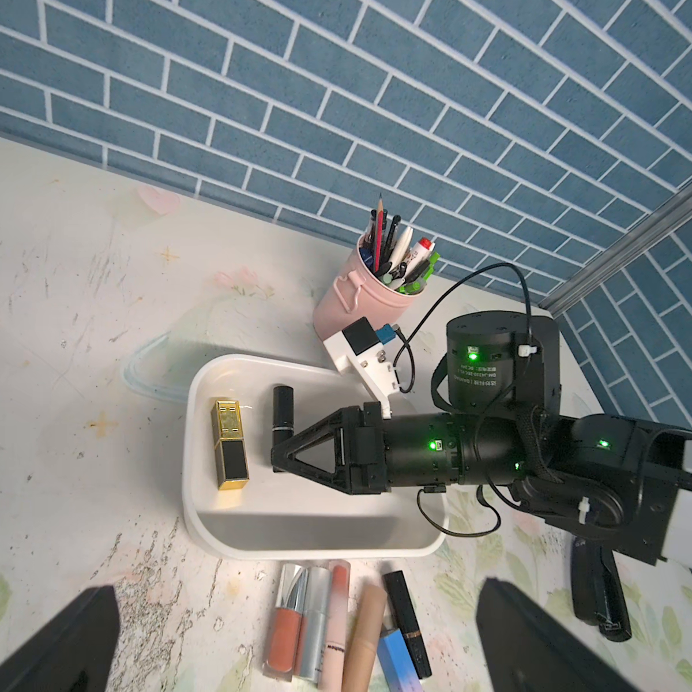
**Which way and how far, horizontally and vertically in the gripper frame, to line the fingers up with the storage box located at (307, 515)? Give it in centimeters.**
right by 1.1 cm, down by 19.6 cm

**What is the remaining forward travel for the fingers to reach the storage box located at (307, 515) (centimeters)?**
21.1 cm

